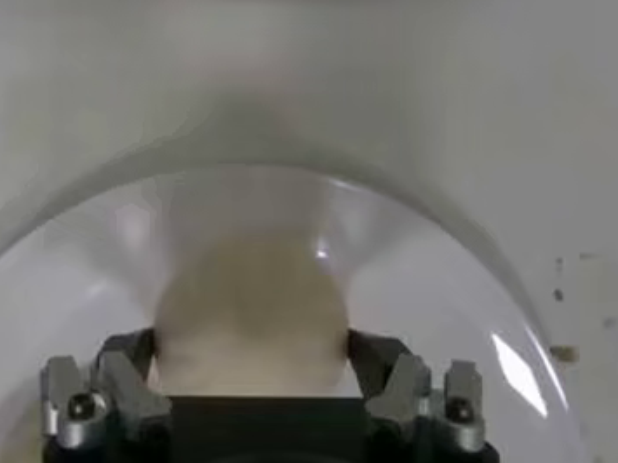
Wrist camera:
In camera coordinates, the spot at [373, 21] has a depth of 308 millimetres.
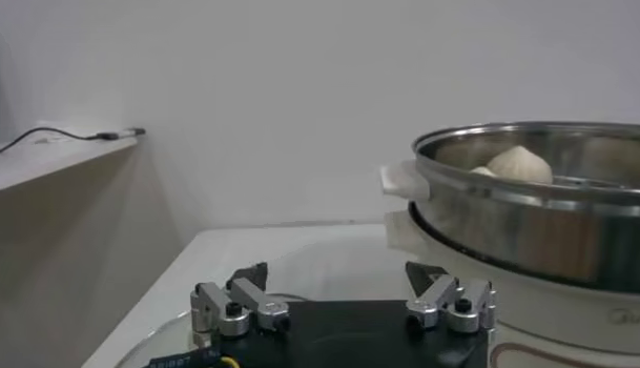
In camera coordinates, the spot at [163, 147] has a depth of 689 millimetres.
